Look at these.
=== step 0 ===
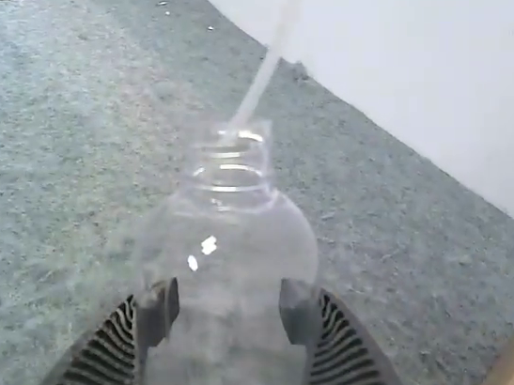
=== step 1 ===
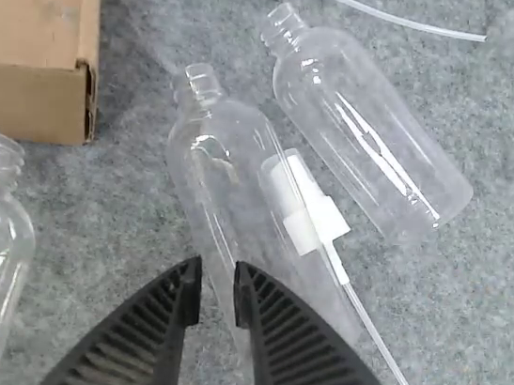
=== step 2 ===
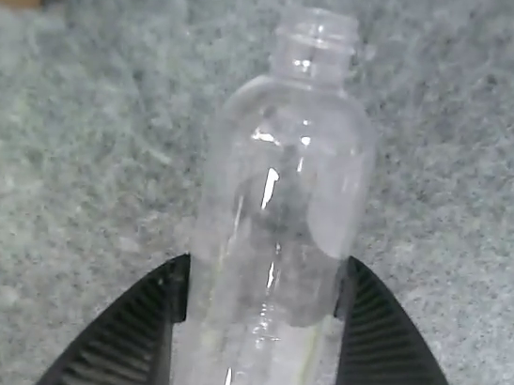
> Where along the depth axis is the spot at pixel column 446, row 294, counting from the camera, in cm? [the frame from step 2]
15.3
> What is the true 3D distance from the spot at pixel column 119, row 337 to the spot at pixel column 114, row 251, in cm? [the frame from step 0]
20.0
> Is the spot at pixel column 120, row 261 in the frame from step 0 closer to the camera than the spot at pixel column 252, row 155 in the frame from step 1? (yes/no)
no
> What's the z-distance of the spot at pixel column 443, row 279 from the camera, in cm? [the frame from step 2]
15.1
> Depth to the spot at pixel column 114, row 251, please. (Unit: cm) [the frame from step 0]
28.7
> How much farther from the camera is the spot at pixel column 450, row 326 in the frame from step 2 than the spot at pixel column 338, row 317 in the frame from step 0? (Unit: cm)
5.1
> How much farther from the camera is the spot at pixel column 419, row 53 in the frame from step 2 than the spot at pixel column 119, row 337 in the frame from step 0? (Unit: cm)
2.8
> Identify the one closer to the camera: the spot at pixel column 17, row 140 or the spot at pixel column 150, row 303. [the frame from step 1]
spot at pixel column 150, row 303
